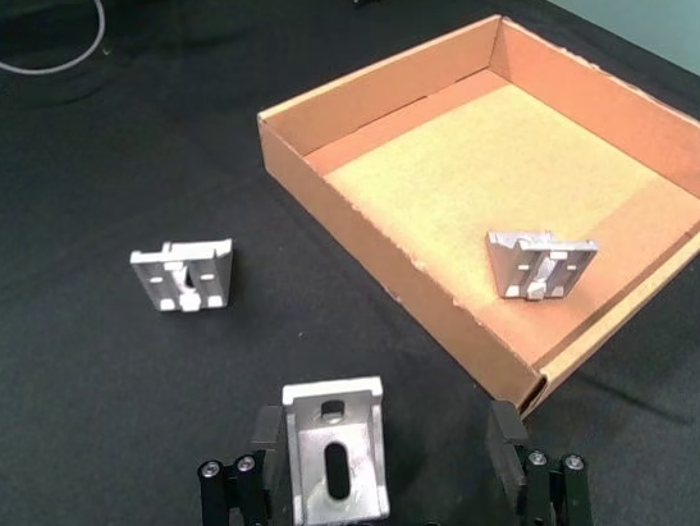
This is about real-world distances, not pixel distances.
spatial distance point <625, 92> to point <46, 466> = 36.2 centimeters
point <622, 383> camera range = 22.9 centimeters
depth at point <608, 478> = 20.4 centimeters
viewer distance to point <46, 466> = 20.0 centimeters
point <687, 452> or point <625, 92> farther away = point <625, 92>
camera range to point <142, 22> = 41.0 centimeters
